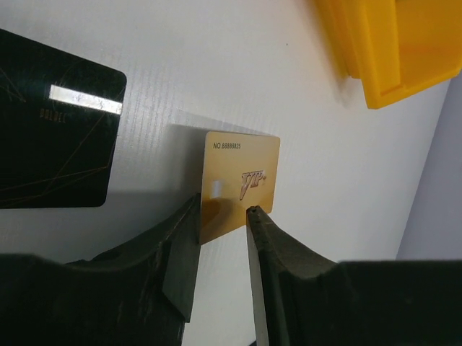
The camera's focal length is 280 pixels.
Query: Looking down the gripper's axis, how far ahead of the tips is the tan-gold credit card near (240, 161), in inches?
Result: 1.1 in.
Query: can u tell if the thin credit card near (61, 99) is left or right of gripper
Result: Left.
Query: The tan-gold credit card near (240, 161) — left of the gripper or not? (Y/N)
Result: N.
